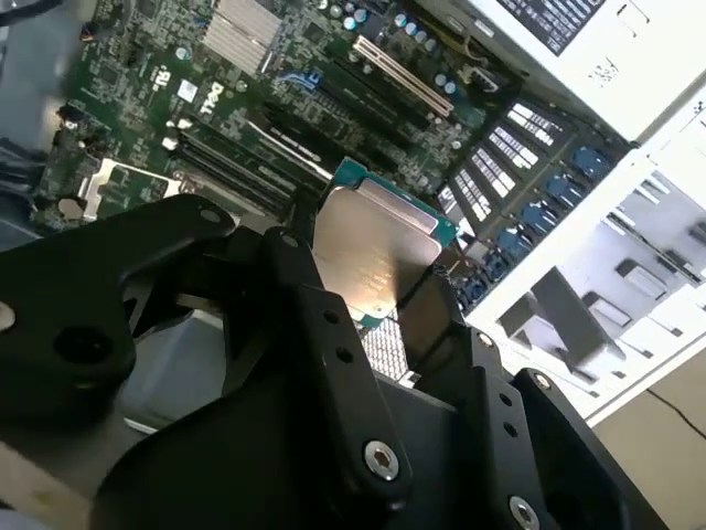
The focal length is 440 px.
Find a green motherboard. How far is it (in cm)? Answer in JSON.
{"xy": [234, 102], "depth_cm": 33.9}
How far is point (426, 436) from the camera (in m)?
0.080
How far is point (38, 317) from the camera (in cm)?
6.1
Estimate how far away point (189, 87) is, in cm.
33.4
